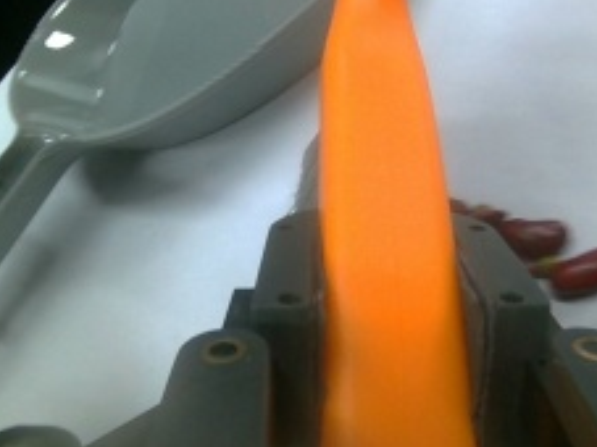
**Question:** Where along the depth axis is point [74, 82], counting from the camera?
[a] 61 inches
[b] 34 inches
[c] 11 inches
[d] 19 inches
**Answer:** c

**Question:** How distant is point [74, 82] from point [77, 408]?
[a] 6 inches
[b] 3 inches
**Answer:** a

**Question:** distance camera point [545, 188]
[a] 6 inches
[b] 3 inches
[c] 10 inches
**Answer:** a

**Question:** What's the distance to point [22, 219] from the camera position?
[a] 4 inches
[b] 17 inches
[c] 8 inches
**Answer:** c

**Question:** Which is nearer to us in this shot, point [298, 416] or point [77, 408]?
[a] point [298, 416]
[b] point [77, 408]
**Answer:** a

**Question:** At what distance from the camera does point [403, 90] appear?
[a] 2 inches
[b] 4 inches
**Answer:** b

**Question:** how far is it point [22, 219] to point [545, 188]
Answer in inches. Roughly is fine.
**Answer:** 7 inches

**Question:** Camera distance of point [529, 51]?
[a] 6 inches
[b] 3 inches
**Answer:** a

